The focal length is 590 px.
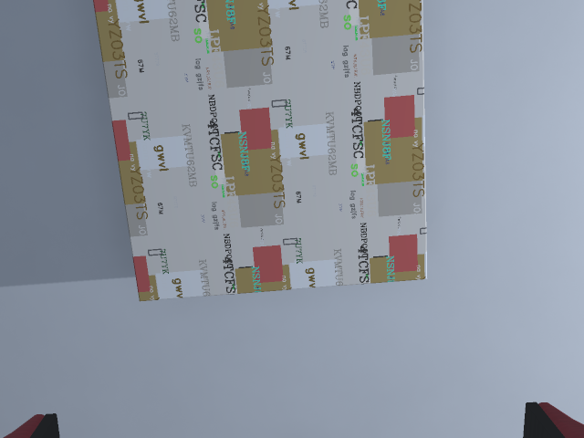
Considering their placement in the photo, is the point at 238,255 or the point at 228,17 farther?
the point at 238,255

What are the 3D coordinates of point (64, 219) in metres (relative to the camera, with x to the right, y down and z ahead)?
(-0.159, 0.000, 0.405)

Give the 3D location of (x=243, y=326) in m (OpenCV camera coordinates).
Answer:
(-0.036, 0.079, 0.430)

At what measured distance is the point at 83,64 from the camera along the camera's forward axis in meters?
0.378

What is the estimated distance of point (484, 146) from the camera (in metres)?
0.401

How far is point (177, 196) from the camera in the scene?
0.355 m

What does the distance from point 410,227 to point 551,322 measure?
0.506ft

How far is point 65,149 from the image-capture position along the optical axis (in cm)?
39.2

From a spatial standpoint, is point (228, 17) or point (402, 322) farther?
point (402, 322)

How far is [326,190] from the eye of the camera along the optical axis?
357 millimetres

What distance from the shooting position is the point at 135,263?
0.365 m

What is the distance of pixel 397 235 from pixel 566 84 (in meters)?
0.153

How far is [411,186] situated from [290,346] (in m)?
0.156

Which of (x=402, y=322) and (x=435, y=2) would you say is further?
(x=402, y=322)

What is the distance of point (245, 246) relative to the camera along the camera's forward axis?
36.5 centimetres

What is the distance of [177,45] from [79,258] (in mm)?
173

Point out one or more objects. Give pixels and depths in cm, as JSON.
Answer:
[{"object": "box", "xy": [267, 141], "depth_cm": 34.8}]

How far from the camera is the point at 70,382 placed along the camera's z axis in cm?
43.8
